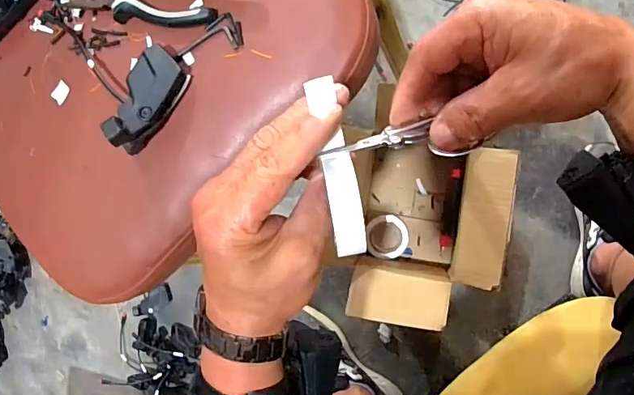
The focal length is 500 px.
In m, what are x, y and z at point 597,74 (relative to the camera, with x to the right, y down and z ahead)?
(0.138, -0.060, 0.212)

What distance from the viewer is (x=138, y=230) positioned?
384 millimetres

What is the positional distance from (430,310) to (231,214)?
0.485 m

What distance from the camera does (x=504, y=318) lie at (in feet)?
2.555

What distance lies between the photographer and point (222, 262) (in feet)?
0.834

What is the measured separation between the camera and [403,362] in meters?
0.796

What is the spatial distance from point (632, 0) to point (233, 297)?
826 millimetres

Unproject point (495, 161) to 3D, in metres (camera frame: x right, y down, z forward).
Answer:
(0.236, -0.047, 0.632)

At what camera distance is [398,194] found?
2.555 ft

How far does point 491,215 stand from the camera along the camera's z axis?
0.632 meters

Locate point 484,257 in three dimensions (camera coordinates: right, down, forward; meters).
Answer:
(0.223, 0.081, 0.636)

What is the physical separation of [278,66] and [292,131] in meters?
0.120

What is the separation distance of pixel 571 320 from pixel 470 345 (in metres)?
0.292

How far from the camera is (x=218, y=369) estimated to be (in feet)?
0.965

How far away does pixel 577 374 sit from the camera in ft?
1.544

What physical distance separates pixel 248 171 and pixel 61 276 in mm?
266

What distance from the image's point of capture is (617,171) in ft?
0.829
